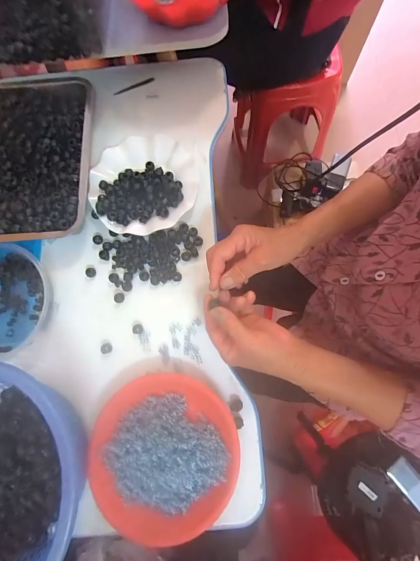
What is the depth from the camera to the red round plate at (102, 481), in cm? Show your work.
Opposite edges: (162, 372), (162, 548)
Actual size across the view ~ 23.1 cm
Size in the image = 548 - 372 = 176 px
Focal length ~ 260 px
Depth = focal length * actual size / size in the image = 260 * 23.1 / 176 = 34.1 cm
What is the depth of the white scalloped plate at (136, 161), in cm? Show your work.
Opposite edges: (89, 185), (198, 184)
Actual size across the view ~ 18.7 cm
Size in the image = sqrt((198 - 89)**2 + (185 - 184)**2) = 109 px
Depth = focal length * actual size / size in the image = 260 * 18.7 / 109 = 44.6 cm
